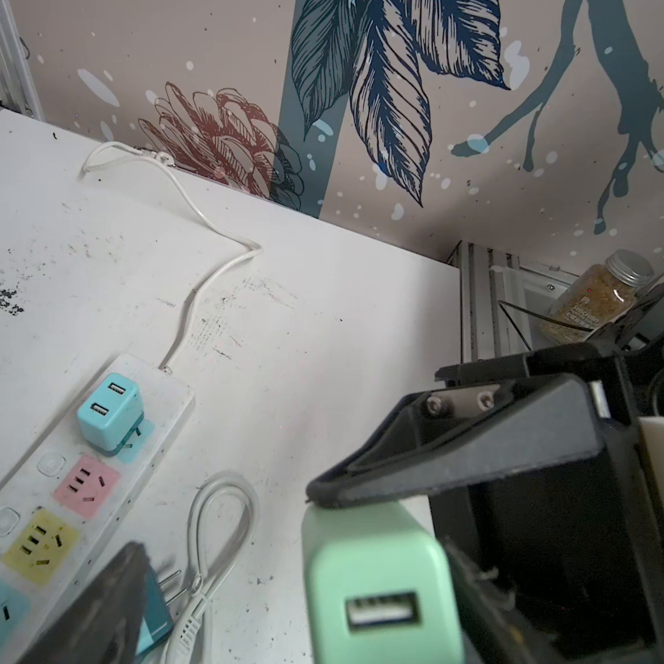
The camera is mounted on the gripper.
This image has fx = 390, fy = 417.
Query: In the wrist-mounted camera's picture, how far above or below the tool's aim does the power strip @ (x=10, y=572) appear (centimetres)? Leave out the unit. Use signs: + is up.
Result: -14.8
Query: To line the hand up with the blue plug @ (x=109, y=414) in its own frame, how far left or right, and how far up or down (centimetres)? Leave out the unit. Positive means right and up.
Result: [-11.8, -7.8]
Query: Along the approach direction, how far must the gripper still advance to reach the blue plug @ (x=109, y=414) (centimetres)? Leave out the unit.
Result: 15.7
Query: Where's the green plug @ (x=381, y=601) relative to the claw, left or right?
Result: right
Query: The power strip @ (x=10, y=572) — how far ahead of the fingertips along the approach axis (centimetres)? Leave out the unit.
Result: 9.8
